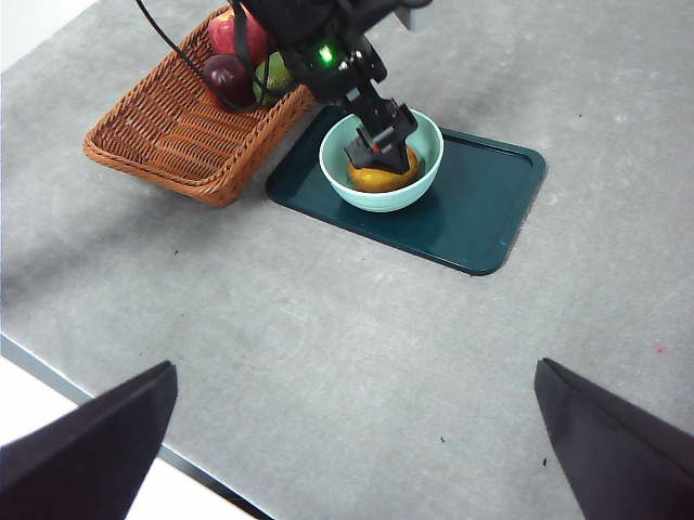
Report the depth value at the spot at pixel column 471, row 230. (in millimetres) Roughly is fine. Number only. 473
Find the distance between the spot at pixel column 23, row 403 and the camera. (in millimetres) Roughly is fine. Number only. 441
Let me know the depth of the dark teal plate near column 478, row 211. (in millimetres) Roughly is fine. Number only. 485
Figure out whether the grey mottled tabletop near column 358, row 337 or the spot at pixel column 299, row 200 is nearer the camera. grey mottled tabletop near column 358, row 337
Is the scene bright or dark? The scene is brightly and fairly evenly lit.
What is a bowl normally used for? It is normally used for holding or serving food.
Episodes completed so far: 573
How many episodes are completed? 573 episodes
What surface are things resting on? A grey mottled tabletop
